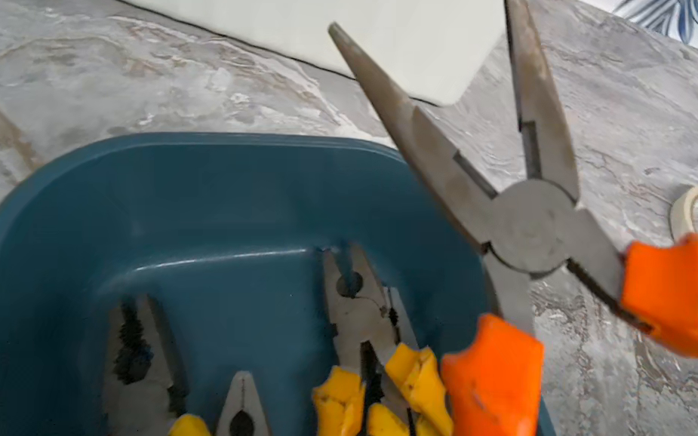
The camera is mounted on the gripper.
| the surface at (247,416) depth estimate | 21 centimeters |
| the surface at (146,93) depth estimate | 29 centimeters |
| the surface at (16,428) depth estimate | 16 centimeters |
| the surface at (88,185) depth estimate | 20 centimeters |
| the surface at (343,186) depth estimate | 23 centimeters |
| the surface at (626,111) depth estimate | 42 centimeters |
